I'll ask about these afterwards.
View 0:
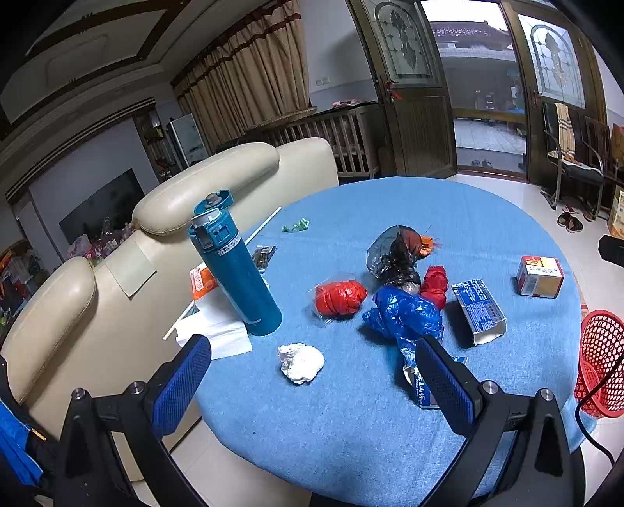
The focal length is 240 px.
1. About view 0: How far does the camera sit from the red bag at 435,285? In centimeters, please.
Estimated at 31.4 cm.
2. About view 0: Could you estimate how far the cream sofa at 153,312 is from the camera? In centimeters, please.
Roughly 53.6 cm from the viewpoint.
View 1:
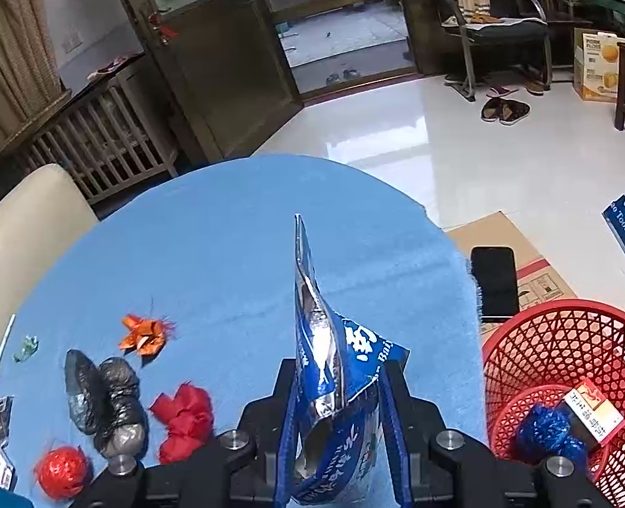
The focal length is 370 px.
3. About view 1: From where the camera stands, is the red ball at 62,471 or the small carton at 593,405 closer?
Should be the red ball.
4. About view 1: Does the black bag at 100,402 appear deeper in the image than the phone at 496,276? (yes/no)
no
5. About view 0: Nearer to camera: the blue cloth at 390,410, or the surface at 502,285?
The blue cloth at 390,410 sits closer.
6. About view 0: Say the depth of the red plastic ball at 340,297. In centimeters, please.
Close to 35.2 cm.
